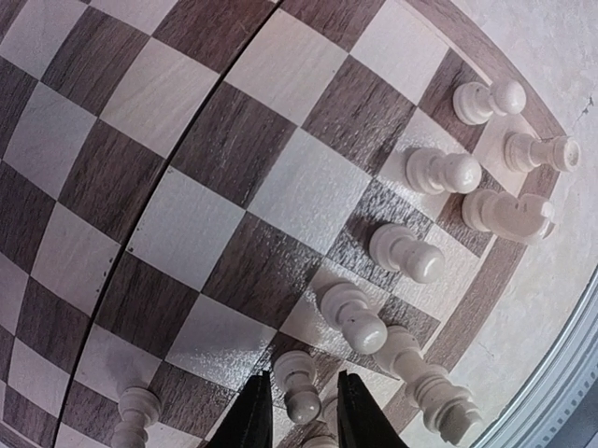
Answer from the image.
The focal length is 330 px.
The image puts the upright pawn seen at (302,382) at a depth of 3.9 in.
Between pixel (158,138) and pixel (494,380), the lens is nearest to pixel (158,138).
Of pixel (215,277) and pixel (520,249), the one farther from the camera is pixel (520,249).
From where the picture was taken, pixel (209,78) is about 3.6 in away.
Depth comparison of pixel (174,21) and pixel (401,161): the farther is pixel (401,161).
